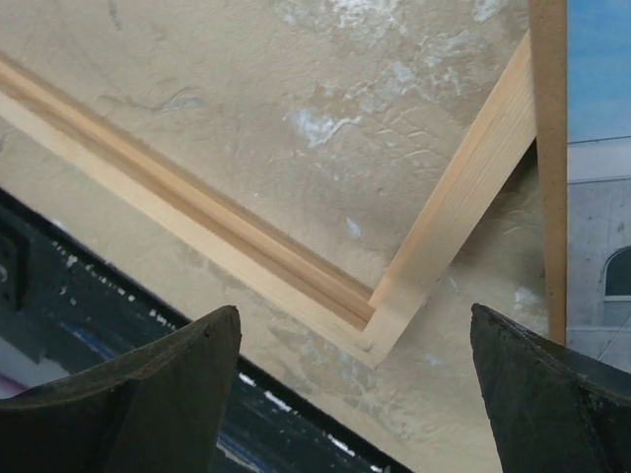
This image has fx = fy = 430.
Input: So how far is pixel [345, 101] from pixel [250, 125]?
A) 4.7 cm
B) 1.4 cm
C) 0.8 cm
D) 2.6 cm
Output: A
Input: What's the depth to pixel [345, 101]?
A) 17.0 cm
B) 26.3 cm
C) 11.0 cm
Output: A
Input: Estimate the distance from the camera to pixel [481, 297].
A) 8.3 cm
B) 17.1 cm
Output: B
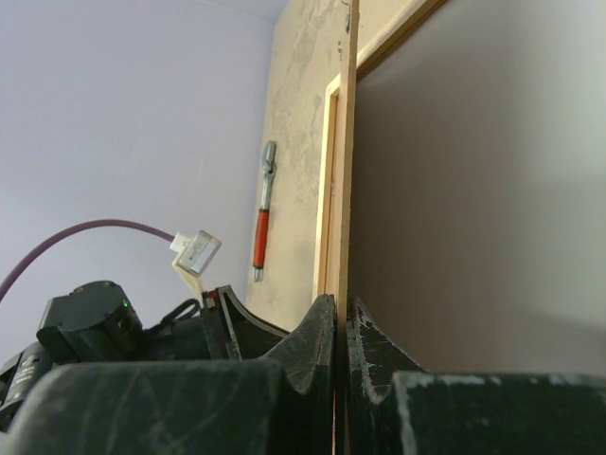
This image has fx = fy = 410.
Input: So how far is pixel [61, 118] from pixel [186, 190]?
A) 66.9 cm
B) 24.4 cm
C) 40.4 cm
D) 14.7 cm
Output: B
Input: What's the depth to pixel [186, 190]?
A) 367.9 cm
B) 177.1 cm
C) 85.2 cm
D) 764.2 cm
Output: C
Input: Estimate the distance from the camera to pixel [129, 202].
A) 39.0 cm
B) 82.3 cm
C) 18.5 cm
Output: B
